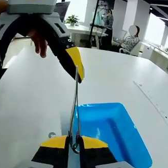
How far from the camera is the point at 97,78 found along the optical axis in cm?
43.4

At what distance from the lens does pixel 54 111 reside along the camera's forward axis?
0.260 metres

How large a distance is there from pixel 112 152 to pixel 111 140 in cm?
3.0

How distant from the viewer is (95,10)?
1.575 m

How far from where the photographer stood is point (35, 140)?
18.3 centimetres

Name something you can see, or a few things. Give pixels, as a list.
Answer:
- tweezers [75, 111]

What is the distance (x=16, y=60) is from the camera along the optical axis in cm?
46.2

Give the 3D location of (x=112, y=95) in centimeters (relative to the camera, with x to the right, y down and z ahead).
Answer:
(9.7, 3.8, 36.2)

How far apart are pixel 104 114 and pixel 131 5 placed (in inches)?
181.29

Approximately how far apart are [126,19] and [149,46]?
176.6 cm

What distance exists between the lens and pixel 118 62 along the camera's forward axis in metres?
0.662

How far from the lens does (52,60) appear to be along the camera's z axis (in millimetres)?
519

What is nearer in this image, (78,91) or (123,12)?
(78,91)

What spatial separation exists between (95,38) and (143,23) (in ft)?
9.035

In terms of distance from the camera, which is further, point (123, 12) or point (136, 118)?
point (123, 12)

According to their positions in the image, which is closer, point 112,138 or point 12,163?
point 12,163

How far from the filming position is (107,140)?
215 mm

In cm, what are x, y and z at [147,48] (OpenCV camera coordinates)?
(185.5, -104.2, 263.1)
